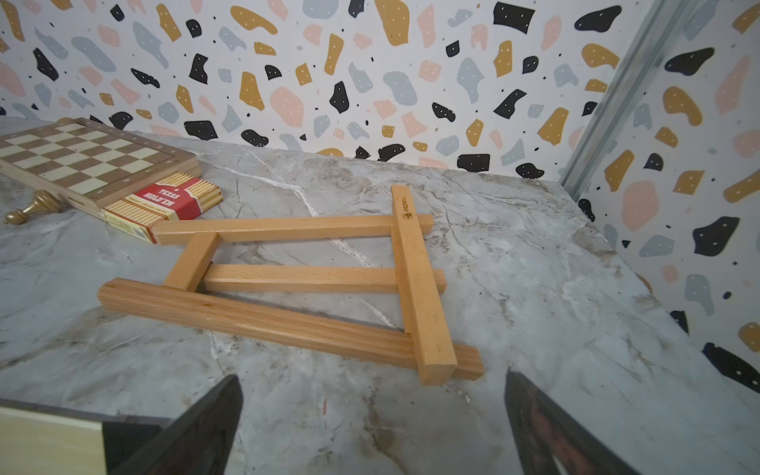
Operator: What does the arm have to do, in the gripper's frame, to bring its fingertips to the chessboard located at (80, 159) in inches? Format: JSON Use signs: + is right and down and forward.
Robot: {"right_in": -14.2, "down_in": -0.8, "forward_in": 10.3}
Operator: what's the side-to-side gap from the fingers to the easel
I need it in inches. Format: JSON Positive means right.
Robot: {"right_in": 1.1}
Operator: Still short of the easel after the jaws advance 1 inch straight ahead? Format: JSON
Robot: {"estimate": true}
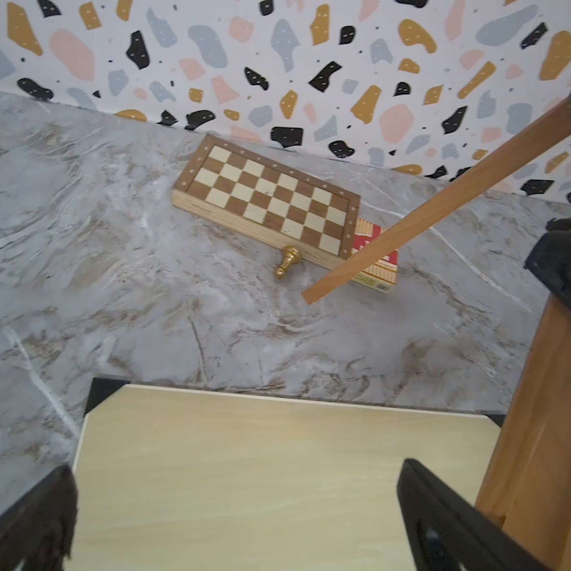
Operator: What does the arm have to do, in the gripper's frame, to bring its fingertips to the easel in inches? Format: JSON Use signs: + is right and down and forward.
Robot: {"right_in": 5.2, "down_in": 2.0, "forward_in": 1.4}
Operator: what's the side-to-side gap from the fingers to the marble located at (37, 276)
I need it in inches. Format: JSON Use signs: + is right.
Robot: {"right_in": -8.4}
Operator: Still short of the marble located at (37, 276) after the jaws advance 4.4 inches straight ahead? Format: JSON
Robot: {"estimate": true}
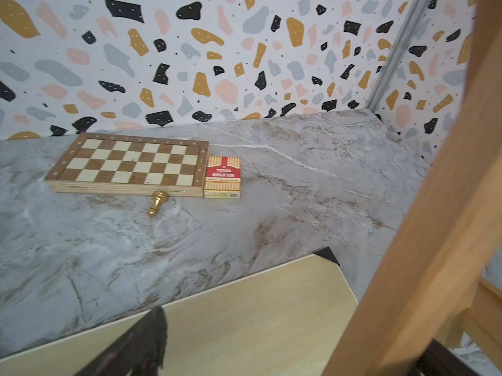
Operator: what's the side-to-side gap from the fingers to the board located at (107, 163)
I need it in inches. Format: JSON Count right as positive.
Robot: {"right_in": -11.2}
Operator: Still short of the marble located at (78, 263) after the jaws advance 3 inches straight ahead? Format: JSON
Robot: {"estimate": true}
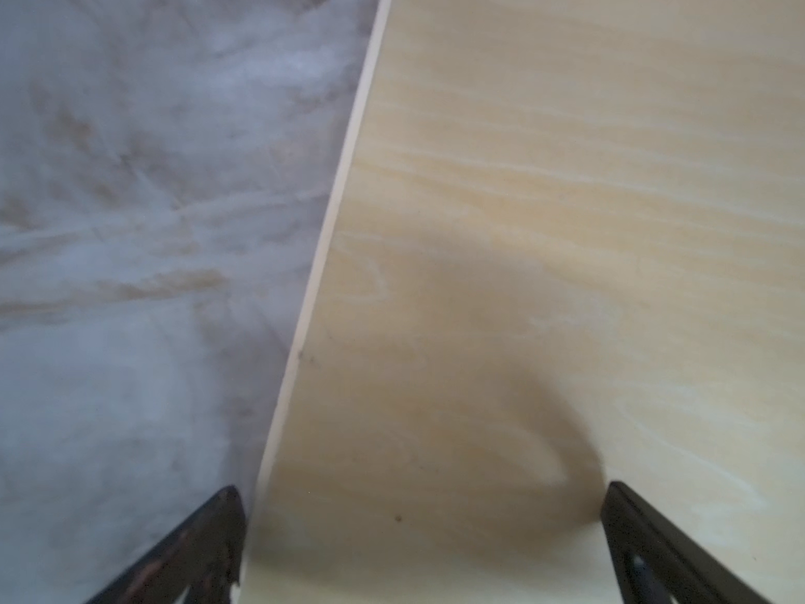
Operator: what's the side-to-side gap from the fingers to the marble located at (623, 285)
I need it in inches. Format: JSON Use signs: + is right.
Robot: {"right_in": 2.2}
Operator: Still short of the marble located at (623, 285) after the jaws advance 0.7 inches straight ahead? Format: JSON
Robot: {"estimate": true}
